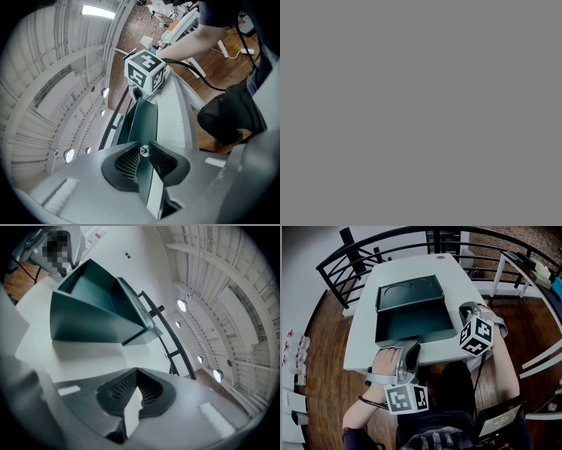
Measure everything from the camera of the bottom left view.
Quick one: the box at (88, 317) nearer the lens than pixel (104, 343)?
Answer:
yep
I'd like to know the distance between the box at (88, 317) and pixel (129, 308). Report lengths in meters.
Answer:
0.122 m
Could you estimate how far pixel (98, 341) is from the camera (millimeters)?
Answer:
101 mm
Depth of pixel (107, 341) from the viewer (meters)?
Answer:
0.115 m
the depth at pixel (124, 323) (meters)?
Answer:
0.083 m
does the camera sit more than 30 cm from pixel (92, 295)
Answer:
nope
